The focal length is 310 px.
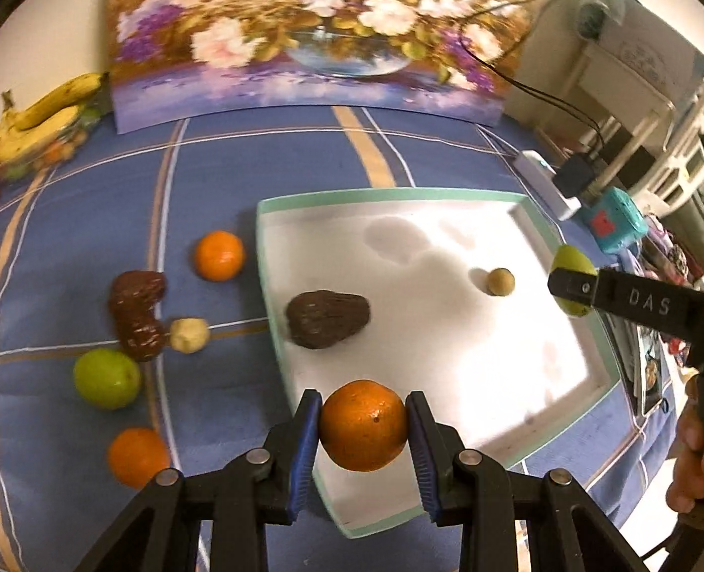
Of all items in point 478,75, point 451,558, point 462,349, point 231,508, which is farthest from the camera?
point 478,75

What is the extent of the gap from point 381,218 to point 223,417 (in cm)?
20.5

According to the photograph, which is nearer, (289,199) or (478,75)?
(289,199)

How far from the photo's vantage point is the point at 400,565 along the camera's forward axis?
0.436 ft

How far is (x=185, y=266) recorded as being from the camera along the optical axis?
21.1 centimetres

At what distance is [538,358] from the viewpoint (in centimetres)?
23.1

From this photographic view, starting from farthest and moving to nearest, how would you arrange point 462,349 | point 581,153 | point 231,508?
point 581,153, point 462,349, point 231,508

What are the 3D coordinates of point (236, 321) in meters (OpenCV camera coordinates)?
(-0.079, 0.023, 0.199)

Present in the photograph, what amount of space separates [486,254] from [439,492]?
0.257m

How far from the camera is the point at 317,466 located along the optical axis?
0.529 ft

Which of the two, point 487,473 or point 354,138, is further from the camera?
point 354,138

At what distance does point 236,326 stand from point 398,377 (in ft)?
0.379

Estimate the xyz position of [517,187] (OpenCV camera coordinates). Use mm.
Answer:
(224, -140, 366)

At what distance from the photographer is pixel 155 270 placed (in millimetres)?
204

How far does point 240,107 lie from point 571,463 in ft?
1.752

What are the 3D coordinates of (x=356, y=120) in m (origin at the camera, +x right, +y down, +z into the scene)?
(0.004, -0.215, 0.357)

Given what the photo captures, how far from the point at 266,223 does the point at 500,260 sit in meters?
0.219

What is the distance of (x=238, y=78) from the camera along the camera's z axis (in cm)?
30.1

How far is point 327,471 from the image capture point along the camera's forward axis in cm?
16.0

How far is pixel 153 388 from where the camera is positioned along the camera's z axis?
0.163 meters

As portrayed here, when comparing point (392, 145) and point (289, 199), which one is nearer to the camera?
point (289, 199)

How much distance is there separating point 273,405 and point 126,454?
0.098 metres

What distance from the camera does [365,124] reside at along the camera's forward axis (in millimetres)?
354
